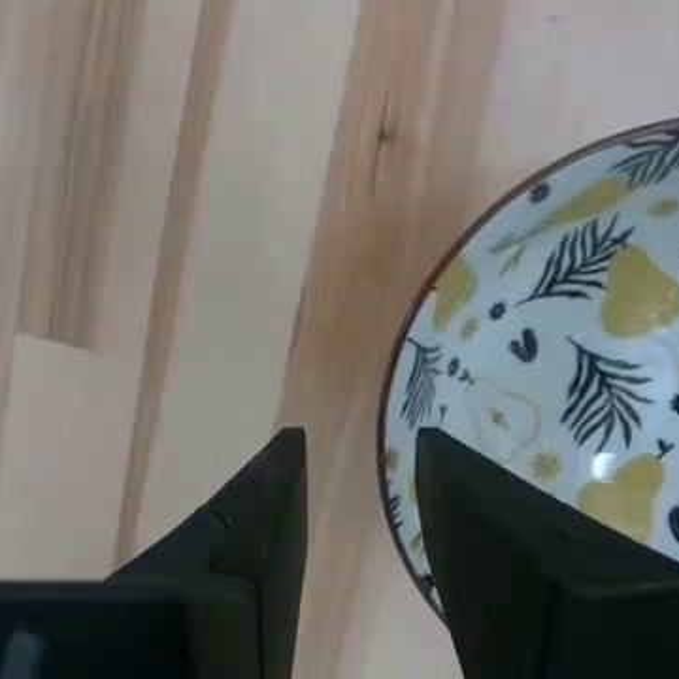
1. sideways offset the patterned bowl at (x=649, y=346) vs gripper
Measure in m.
Right by 0.079 m.
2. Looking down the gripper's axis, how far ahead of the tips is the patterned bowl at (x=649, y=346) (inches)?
2.0 in.
